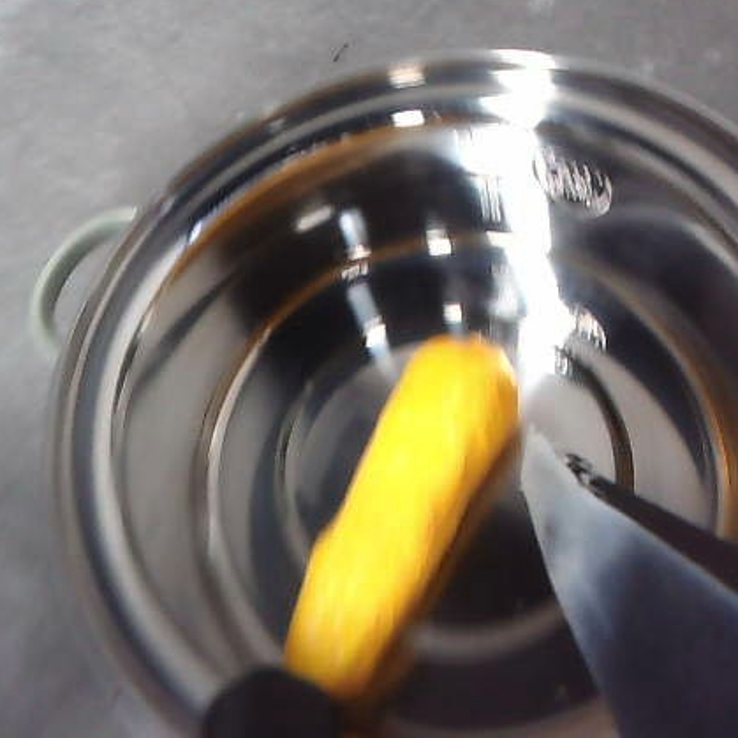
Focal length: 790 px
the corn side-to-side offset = right by 5 centimeters
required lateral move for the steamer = left
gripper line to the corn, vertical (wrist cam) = down by 8 centimeters
